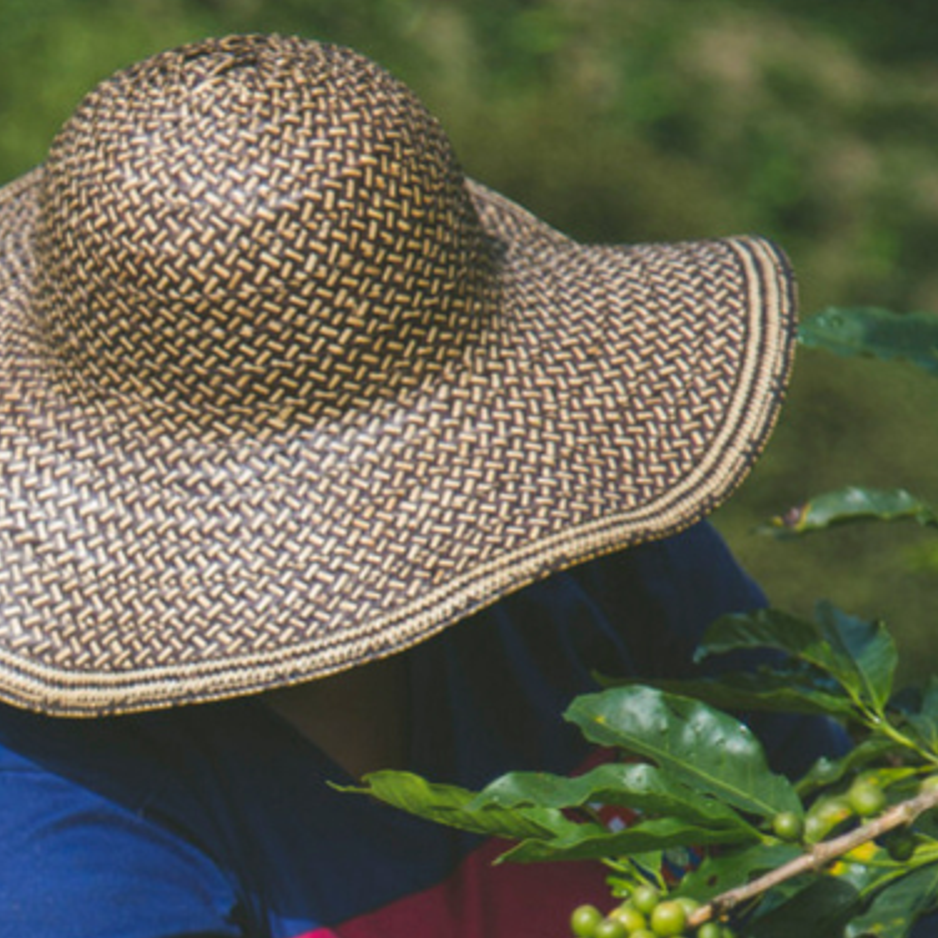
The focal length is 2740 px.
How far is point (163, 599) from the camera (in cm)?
110.6
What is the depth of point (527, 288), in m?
1.239
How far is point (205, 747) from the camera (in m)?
1.192
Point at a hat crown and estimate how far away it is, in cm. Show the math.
Position in the image: (255, 235)
Edges: (36, 230), (485, 240)
Span in the image = √((485 - 36)² + (240 - 230)²) = 449 px
True span ≈ 18.5 cm
Depth = focal length × true span / span in the image = 2740 × 18.5 / 449 = 112.9 cm
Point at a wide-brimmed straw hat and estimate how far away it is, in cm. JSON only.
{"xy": [243, 390], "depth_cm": 113.7}
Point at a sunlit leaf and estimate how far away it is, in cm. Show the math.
Position in the image: (612, 792)
Edges: (480, 792), (739, 817)
Span in the image = √((739 - 480)² + (817 - 792)²) = 260 px
True span ≈ 8.9 cm
Depth = focal length × true span / span in the image = 2740 × 8.9 / 260 = 93.8 cm
